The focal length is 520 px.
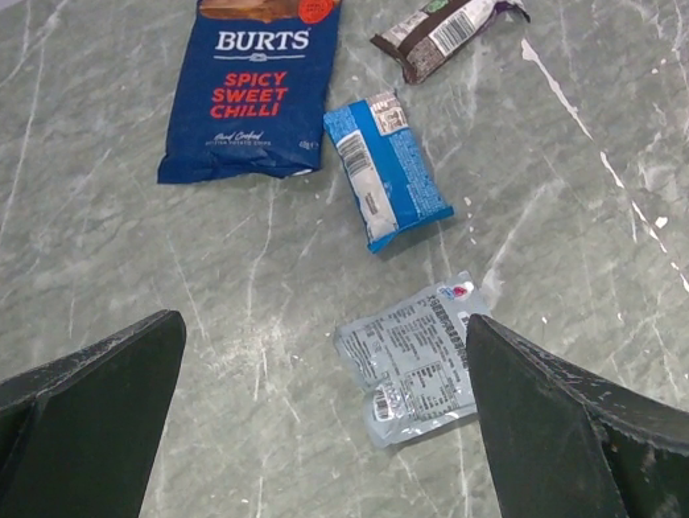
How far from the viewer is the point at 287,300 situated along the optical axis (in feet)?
1.21

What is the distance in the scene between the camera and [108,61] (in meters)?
0.47

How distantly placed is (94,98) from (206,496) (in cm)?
34.5

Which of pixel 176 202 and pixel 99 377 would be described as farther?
pixel 176 202

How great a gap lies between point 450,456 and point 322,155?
0.767 feet

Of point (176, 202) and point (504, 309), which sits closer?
point (504, 309)

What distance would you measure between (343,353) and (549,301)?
14.0cm

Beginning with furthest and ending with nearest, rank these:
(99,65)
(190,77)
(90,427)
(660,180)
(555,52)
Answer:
(99,65), (190,77), (555,52), (660,180), (90,427)

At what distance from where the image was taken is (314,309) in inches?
14.26

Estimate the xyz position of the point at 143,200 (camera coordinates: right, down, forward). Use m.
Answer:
(-0.161, -0.047, 0.412)

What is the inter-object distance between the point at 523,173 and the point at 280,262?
187 mm

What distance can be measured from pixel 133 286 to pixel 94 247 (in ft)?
0.17

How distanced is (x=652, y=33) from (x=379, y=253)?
0.27 m

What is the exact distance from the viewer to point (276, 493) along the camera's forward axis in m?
0.33

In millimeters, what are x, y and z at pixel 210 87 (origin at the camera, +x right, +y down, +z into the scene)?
(-109, -139, 419)

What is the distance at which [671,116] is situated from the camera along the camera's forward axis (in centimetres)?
36.9

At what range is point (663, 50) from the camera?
387 millimetres

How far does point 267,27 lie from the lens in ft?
1.42

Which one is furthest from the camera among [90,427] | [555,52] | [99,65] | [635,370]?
[99,65]

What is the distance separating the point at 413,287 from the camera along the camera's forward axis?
35.7 cm

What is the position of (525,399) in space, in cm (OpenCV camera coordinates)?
(3.8, 3.0, 10.8)

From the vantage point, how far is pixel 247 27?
437 millimetres

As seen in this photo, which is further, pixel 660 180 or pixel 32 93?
pixel 32 93
